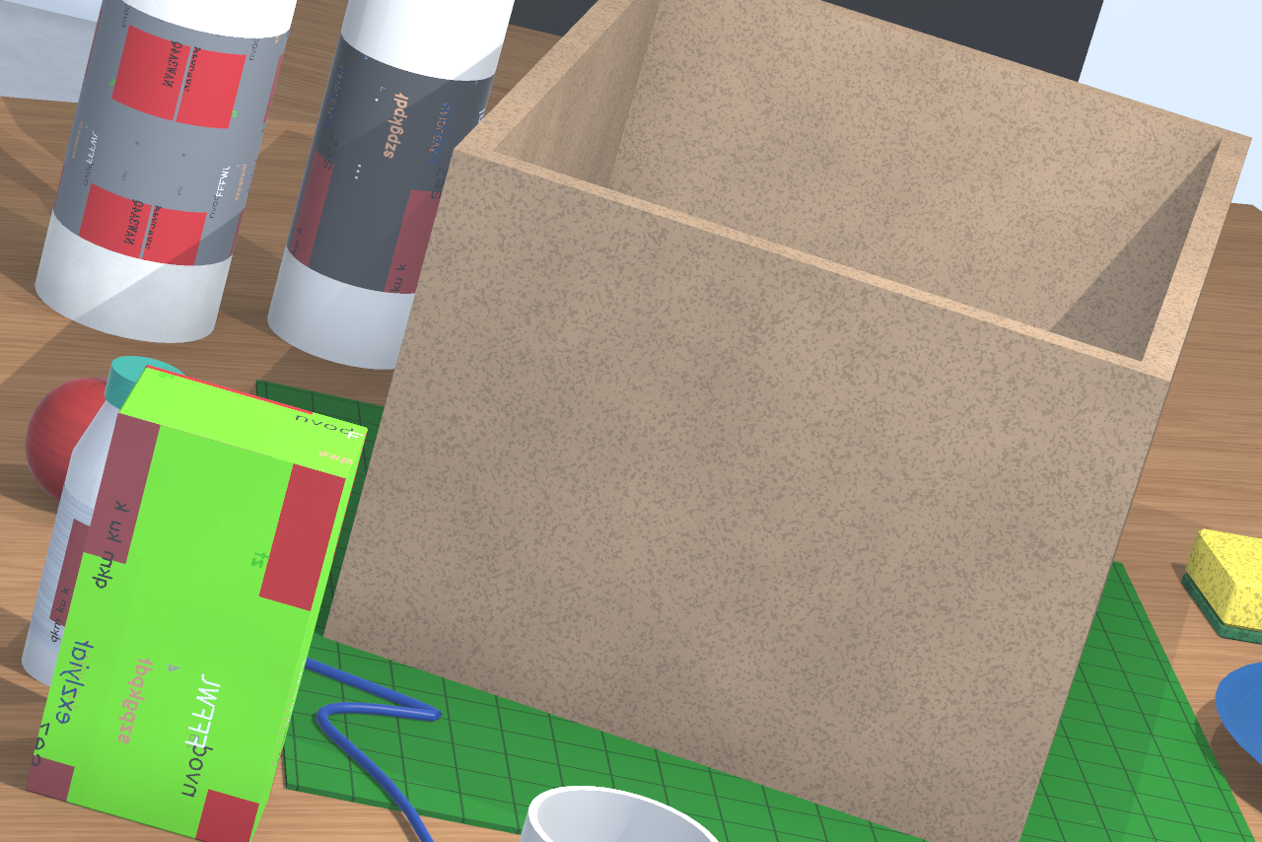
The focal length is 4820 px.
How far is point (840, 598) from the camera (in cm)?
195.2
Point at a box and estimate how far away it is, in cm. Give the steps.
Location: (194, 606)
Opposite edges: (136, 821), (249, 394)
Size in pixels = √((249 − 136)² + (821 − 394)²) = 442 px
Actual size ≈ 16.6 cm
Distance from the camera = focal length × actual size ÷ size in pixels = 4820 × 16.6 ÷ 442 = 181.0 cm
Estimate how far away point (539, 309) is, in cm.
194.1
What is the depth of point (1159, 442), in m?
2.53
